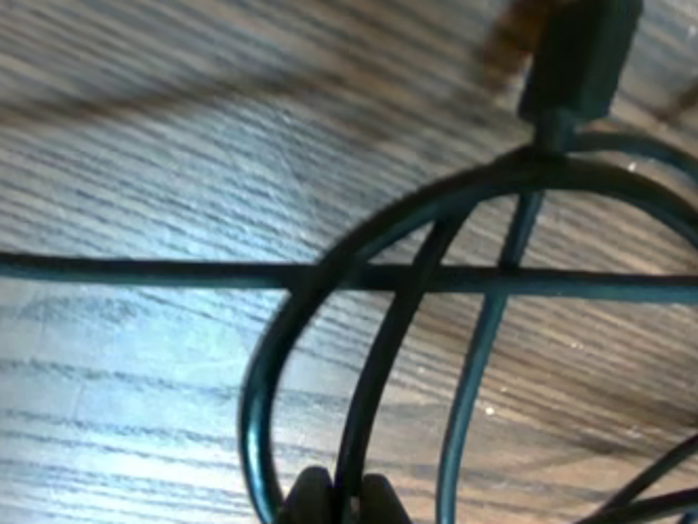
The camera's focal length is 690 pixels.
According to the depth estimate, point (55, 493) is 170mm from the camera.
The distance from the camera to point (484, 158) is 125mm.
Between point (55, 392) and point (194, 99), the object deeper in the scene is point (55, 392).
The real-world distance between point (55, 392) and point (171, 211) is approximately 55mm.
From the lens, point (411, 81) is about 117mm away.
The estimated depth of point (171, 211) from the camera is 129mm.
